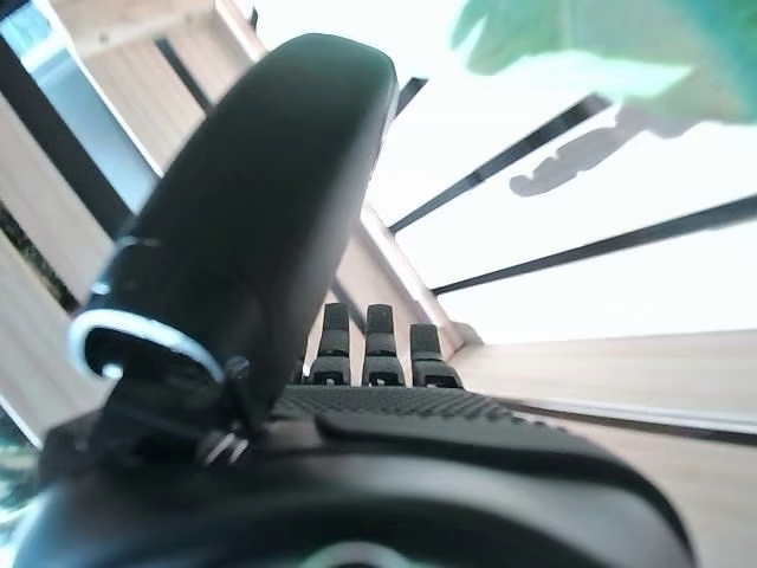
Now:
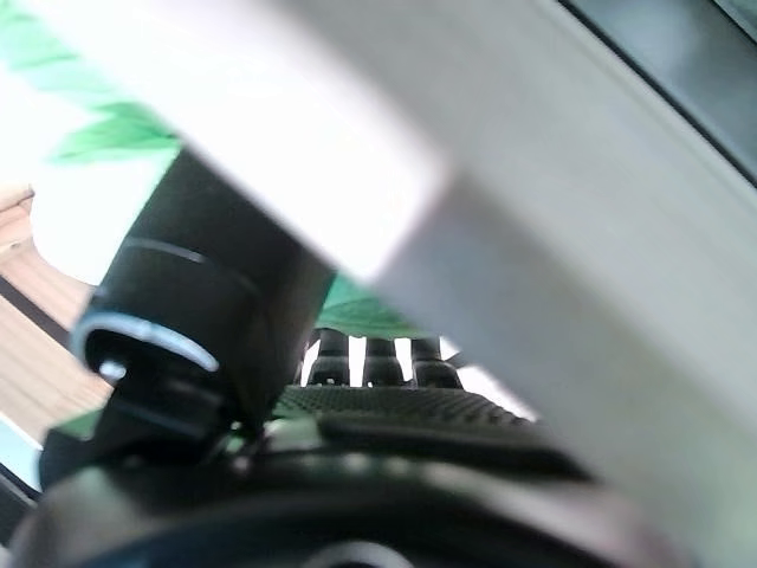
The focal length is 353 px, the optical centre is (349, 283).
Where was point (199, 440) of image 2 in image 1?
on the gripper
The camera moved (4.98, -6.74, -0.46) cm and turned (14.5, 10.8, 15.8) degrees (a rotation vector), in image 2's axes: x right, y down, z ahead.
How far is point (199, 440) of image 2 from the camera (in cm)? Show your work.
In image 1: it moves with the camera, so can't triangulate
Depth by eye ≈ 5.2 cm
